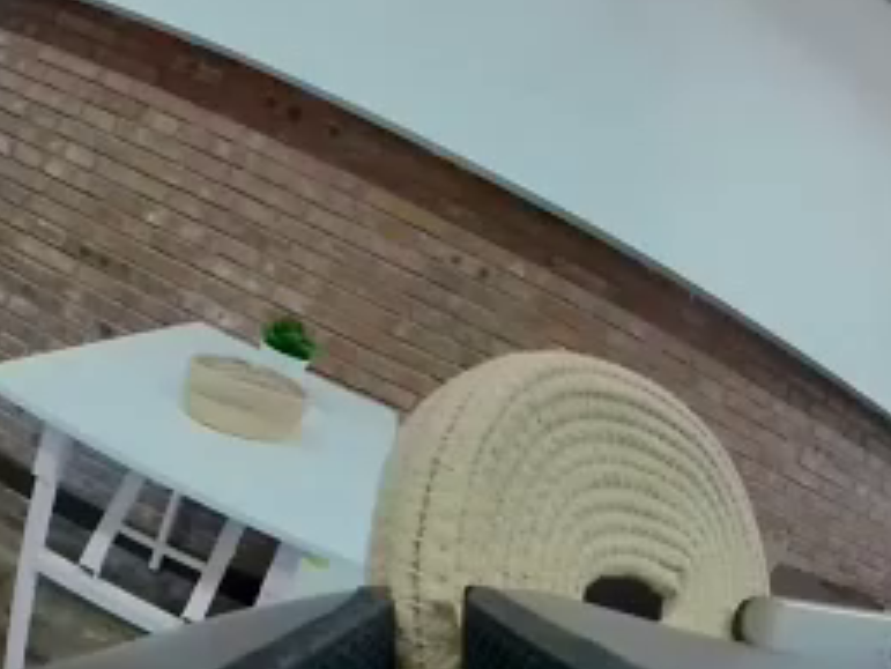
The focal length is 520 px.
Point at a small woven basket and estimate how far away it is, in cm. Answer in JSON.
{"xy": [247, 396], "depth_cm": 79.9}
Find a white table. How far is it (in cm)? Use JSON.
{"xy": [105, 379], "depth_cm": 76.6}
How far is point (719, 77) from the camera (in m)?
1.297
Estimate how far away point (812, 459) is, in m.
1.600
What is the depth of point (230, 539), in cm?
72.1
